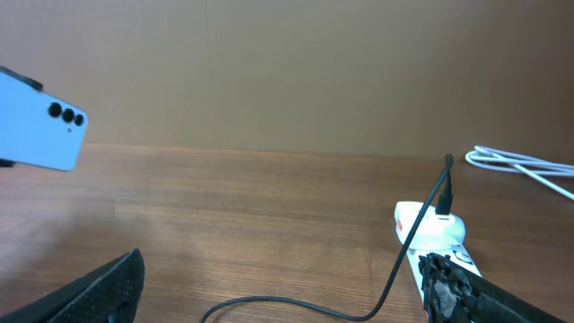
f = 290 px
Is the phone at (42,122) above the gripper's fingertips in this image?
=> Yes
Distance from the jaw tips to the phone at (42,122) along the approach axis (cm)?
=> Approximately 19.3 centimeters
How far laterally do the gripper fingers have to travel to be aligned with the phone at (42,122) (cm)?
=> 23.2 centimeters to the left
